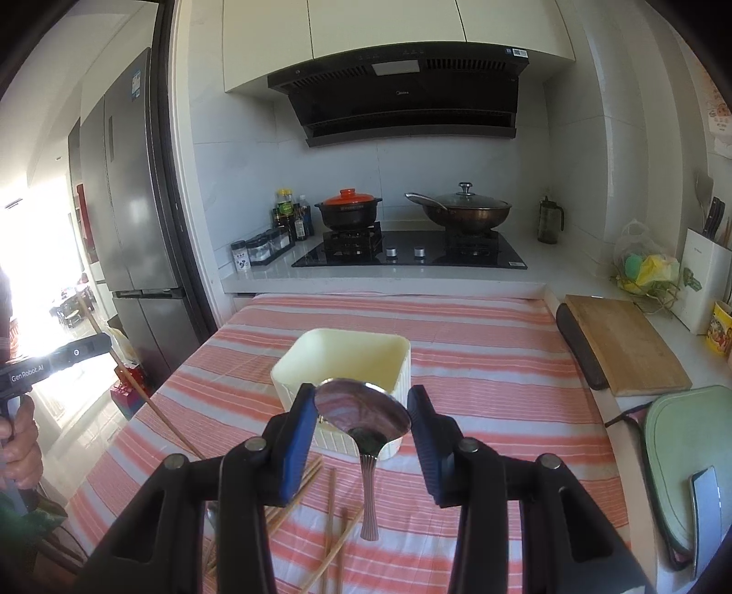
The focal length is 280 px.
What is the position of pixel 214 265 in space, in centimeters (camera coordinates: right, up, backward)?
(-50.7, 17.3, -86.7)

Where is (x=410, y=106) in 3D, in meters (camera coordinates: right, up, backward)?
(0.185, 0.794, -0.839)

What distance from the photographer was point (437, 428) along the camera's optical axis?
0.269 feet

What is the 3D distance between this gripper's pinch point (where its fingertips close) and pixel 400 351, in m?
0.257

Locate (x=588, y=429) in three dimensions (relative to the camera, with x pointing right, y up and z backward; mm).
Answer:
(356, -178, -305)

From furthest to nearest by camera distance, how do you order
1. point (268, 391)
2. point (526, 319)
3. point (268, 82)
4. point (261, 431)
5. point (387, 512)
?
point (268, 82) > point (526, 319) > point (268, 391) > point (261, 431) > point (387, 512)

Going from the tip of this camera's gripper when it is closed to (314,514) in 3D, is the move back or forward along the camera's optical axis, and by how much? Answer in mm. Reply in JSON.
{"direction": "forward", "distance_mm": 152}

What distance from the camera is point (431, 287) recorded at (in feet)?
2.384

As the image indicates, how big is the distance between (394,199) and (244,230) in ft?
2.164

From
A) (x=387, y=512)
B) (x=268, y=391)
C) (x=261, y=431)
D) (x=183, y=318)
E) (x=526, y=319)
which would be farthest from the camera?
(x=183, y=318)

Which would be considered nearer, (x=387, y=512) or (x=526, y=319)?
(x=387, y=512)

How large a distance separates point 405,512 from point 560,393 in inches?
12.84

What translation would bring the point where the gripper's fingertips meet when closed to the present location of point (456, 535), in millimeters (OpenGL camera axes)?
(107, -214, -104)

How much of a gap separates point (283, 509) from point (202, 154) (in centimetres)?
100.4

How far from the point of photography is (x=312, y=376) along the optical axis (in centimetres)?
41.6

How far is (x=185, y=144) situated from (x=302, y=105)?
0.499 metres

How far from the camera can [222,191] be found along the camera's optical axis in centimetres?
85.9

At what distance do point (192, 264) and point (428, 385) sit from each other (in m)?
0.829

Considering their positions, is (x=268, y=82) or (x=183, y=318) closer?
(x=268, y=82)

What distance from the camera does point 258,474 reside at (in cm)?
6.4

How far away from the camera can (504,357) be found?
0.486 m

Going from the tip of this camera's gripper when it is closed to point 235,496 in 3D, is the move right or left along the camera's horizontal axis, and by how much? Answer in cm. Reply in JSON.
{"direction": "left", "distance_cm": 3.1}

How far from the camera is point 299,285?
830 millimetres

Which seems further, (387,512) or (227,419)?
(227,419)

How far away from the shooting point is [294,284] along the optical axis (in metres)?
0.833

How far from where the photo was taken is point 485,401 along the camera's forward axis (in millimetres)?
405

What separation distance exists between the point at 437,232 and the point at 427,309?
0.565m
